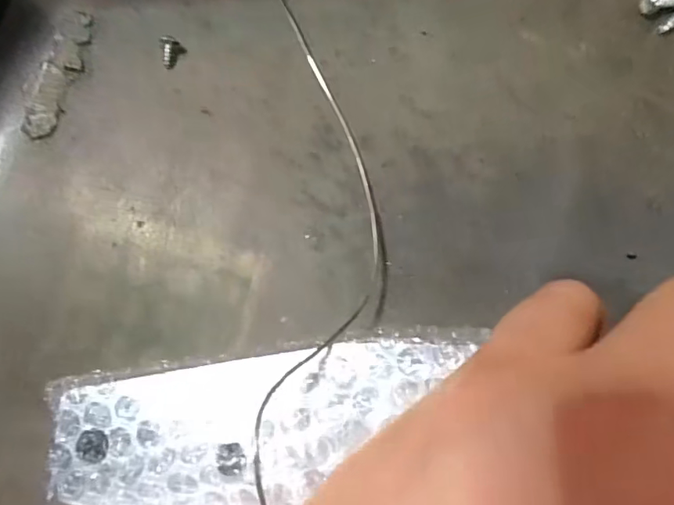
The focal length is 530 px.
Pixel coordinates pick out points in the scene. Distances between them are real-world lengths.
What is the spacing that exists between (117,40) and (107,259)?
0.238ft

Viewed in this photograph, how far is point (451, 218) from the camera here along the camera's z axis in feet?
0.519

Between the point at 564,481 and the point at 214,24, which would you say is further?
the point at 214,24

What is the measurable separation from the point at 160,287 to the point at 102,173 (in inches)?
1.58

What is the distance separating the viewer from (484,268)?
0.511 feet

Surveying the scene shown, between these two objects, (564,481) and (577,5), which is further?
(577,5)

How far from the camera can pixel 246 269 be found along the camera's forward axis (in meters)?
0.158

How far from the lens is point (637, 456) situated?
9.0 centimetres

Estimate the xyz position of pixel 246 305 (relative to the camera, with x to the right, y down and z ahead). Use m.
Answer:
(-0.027, 0.016, 0.156)

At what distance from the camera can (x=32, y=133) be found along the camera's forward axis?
0.542ft

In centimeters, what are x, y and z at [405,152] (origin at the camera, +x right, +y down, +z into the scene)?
(2.1, -3.1, 16.2)

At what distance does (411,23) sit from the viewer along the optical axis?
168 mm

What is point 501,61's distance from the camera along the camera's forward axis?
164 mm

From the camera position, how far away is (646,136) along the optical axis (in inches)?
6.27

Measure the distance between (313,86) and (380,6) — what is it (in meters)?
0.035

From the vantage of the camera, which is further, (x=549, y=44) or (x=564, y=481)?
(x=549, y=44)

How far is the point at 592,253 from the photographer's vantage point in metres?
0.154

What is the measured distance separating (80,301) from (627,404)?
0.145 m

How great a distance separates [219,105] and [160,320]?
0.070 meters

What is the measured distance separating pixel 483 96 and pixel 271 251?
0.081 metres

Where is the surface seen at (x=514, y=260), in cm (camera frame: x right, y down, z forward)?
(5.2, 0.2, 15.5)
